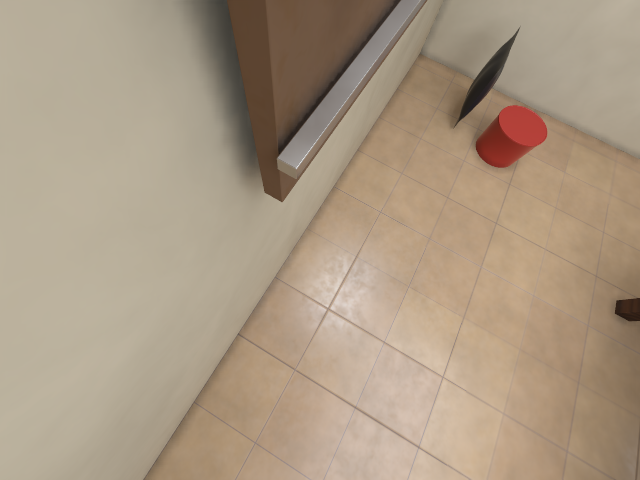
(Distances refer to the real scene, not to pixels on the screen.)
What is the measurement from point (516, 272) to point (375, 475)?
1.185 metres

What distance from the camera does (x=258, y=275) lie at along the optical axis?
97.2 cm

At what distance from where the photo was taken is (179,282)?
46.4 cm

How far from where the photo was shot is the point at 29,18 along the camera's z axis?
0.150 meters

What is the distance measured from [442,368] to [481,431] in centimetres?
28.3

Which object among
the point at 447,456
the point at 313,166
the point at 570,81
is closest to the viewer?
the point at 313,166

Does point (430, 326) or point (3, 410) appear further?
point (430, 326)

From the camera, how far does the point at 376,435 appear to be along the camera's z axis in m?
1.110

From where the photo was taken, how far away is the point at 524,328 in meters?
1.325

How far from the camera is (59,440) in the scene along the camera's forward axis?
38.5cm

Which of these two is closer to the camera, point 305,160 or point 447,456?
point 305,160

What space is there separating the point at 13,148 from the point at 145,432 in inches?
33.46

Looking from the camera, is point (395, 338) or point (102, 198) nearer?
point (102, 198)

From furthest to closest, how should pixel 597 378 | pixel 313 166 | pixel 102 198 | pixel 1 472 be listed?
1. pixel 597 378
2. pixel 313 166
3. pixel 1 472
4. pixel 102 198

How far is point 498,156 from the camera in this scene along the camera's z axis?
157.7 centimetres

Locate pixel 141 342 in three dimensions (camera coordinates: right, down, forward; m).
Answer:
(-0.303, 0.174, 0.453)

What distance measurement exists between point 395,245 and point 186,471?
130.4cm

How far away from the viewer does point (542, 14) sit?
1474 mm

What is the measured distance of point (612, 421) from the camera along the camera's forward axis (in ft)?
3.996

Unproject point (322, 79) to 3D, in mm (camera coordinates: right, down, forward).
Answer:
(3, -217, 361)

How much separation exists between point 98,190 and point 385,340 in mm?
1233

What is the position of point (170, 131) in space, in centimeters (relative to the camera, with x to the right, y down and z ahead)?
(-15.7, -11.4, 27.9)

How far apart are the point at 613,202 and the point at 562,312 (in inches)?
34.45
